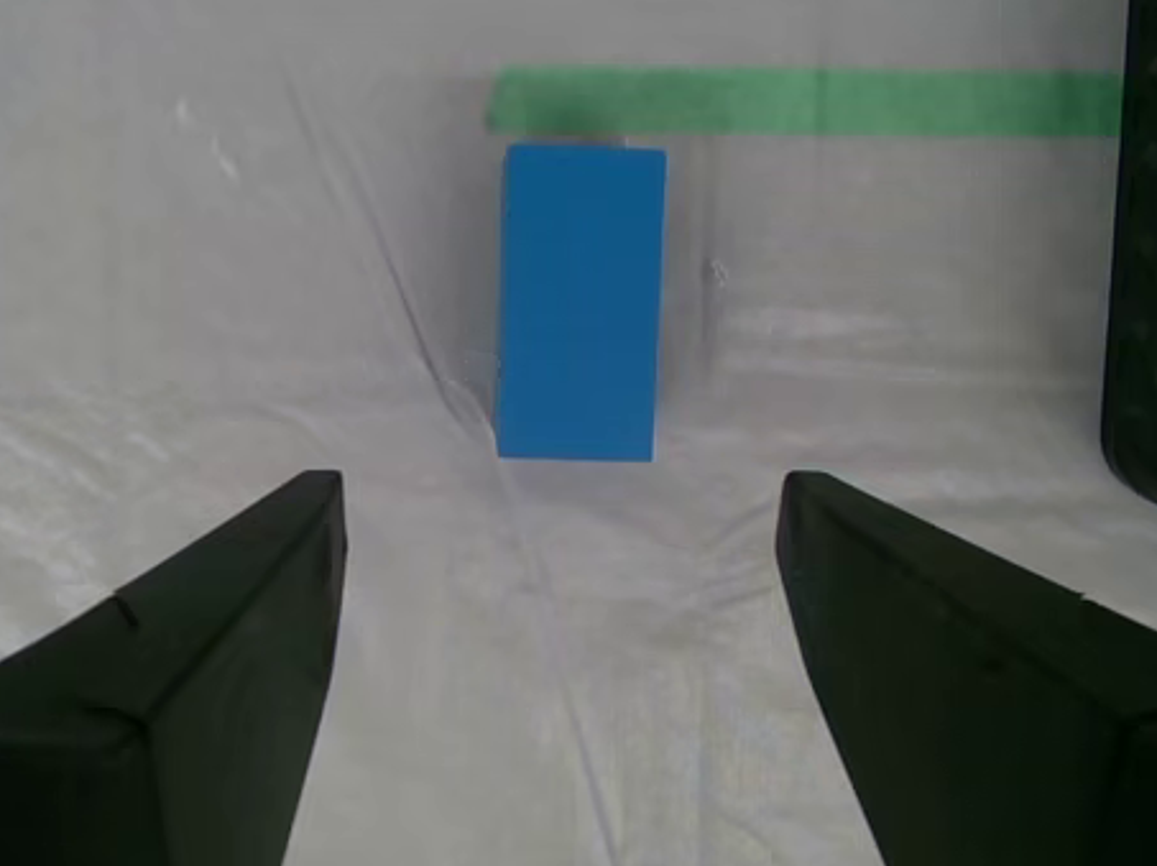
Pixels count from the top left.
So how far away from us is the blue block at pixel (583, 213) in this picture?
roughly 25.2 cm
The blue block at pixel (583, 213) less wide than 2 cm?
no
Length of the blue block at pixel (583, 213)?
roughly 7.9 cm
